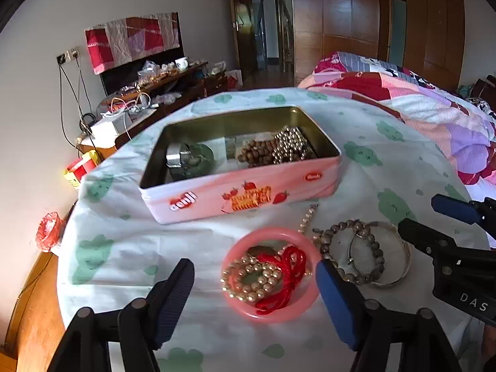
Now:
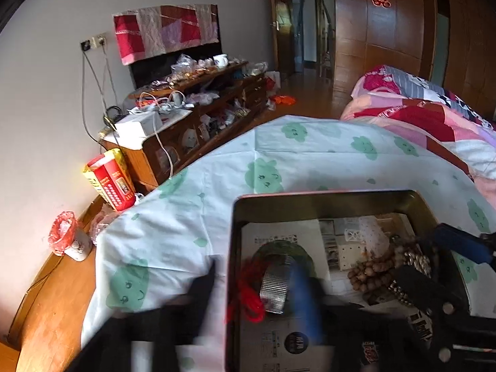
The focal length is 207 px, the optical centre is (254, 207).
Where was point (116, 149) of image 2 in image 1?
[93, 151]
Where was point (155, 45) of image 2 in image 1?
[122, 55]
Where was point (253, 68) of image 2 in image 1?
[213, 67]
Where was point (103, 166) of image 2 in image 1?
[82, 167]
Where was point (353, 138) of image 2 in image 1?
[269, 96]
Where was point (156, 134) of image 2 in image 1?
[127, 131]
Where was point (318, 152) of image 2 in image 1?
[237, 107]
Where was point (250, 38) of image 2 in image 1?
[210, 40]
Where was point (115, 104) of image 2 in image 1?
[90, 111]
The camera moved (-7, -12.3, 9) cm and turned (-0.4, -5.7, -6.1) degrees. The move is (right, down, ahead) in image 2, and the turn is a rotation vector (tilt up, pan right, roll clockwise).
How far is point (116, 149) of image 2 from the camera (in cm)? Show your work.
Same point in image 1: (93, 151)
Lens distortion: too large to triangulate
Estimated depth ≈ 93.5 cm
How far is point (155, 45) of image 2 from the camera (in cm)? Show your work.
Same point in image 1: (122, 55)
Lens distortion: too large to triangulate
Estimated depth ≈ 85.9 cm
